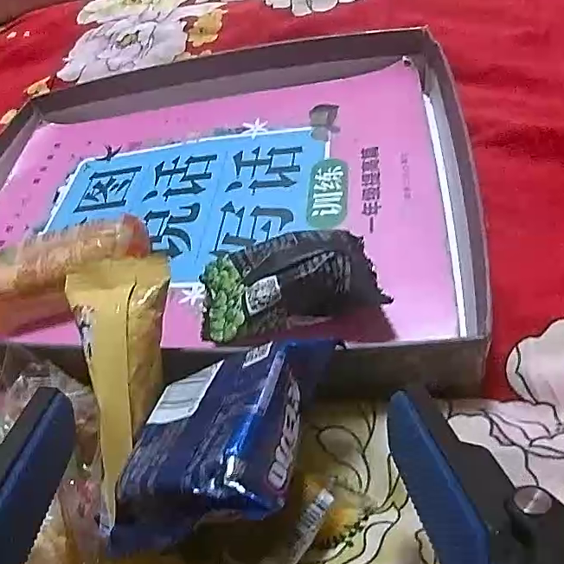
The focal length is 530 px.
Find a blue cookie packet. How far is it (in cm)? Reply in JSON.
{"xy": [214, 455], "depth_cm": 12.3}
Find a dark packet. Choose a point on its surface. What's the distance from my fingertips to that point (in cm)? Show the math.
Where the fingertips would meet: at (239, 400), depth ≈ 12.9 cm
Dark packet: at (305, 275), depth ≈ 19.3 cm
Ahead = object depth − fingertip depth = 19.3 − 12.9 = 6.4 cm
Right of the fingertips ≈ 2.5 cm
Down from the fingertips ≈ -2.9 cm
Straight-line distance = √(ahead² + right² + down²) = √(6.4² + 2.5² + (-2.9)²) = 7.5 cm
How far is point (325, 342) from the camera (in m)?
0.154
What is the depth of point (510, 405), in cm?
16.3
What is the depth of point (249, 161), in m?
0.296
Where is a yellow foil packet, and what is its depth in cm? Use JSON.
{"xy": [118, 298], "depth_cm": 17.0}
